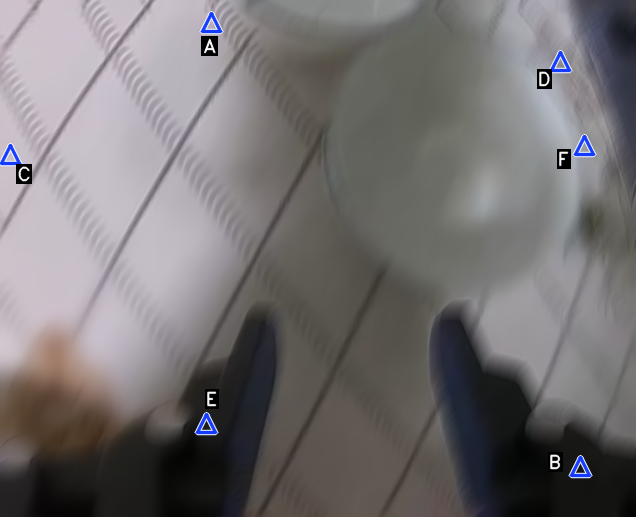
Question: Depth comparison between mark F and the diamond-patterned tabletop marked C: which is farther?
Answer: Mark F, it's more distant.

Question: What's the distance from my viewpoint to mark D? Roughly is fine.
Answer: Depth: 11 in.

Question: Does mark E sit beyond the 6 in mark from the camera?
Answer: No.

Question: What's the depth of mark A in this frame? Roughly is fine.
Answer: It's about 9 in away.

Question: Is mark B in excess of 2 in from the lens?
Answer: Yes.

